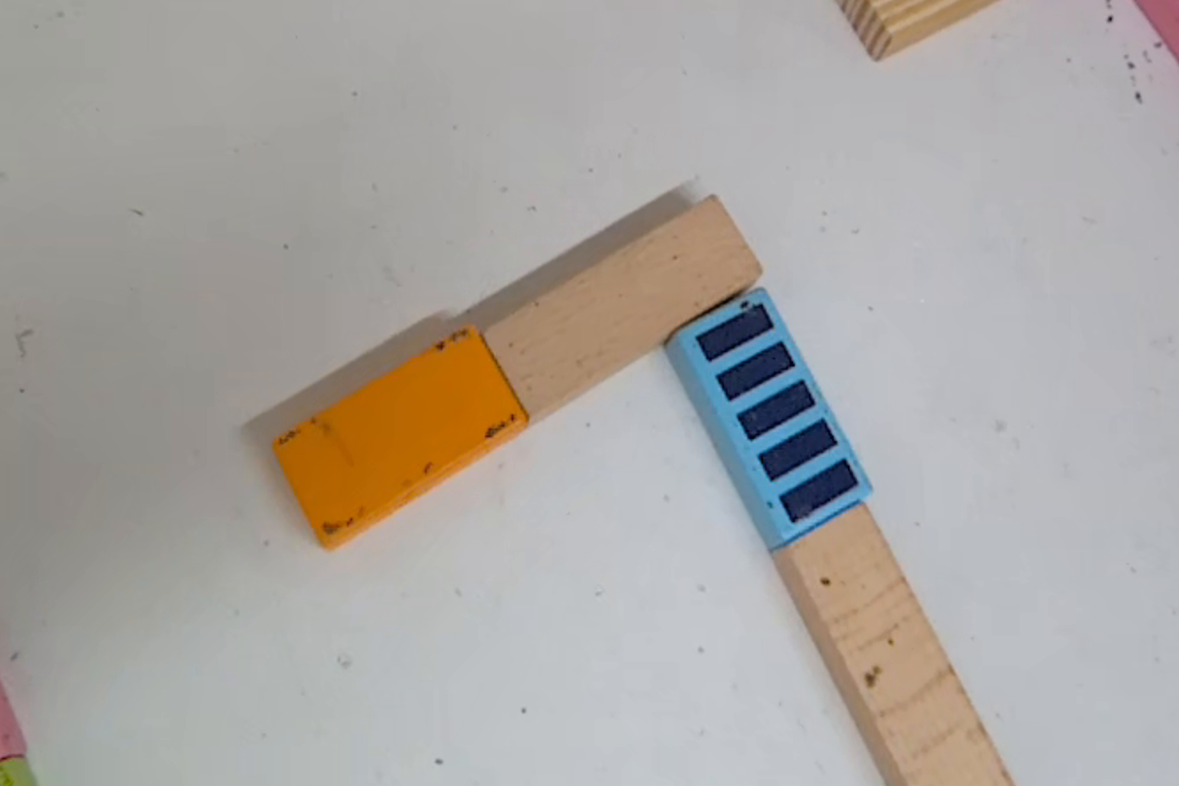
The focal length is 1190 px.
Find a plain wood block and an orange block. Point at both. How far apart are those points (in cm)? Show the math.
Plain wood block: at (643, 291), depth ≈ 30.9 cm
Orange block: at (431, 416), depth ≈ 29.2 cm
Gap in the image plane ≈ 6.1 cm
Depth gap = 30.9 - 29.2 = 1.7 cm
Total distance = √(gap in the image plane² + depth gap²) = √(6.1² + 1.7²) = 6.3 cm
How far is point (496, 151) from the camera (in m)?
0.331
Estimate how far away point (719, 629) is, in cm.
29.8
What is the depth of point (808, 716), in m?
0.294
